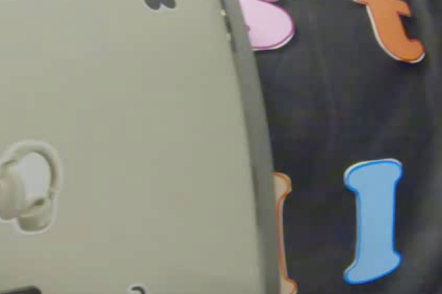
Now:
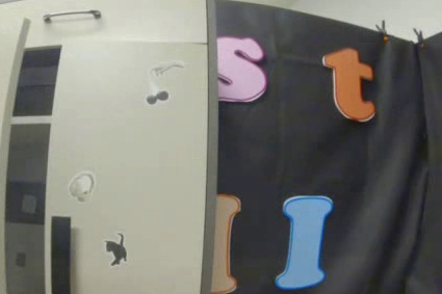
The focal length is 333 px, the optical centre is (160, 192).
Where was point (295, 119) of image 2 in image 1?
[337, 67]
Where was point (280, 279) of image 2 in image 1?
[350, 273]
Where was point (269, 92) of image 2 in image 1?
[299, 36]
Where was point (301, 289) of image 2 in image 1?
[375, 280]
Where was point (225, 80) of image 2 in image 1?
[240, 26]
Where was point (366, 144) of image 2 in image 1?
[423, 90]
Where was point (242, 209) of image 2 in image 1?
[294, 189]
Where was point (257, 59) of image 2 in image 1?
out of view
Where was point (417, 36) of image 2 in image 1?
out of view
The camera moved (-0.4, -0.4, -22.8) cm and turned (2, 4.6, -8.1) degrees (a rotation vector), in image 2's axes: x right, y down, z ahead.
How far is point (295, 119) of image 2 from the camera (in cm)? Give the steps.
Same point in image 1: (337, 67)
Lens distortion: too large to triangulate
Depth by eye ≈ 89.7 cm
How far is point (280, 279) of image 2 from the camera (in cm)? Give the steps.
Same point in image 1: (350, 273)
Lens distortion: too large to triangulate
Depth by eye ≈ 90.8 cm
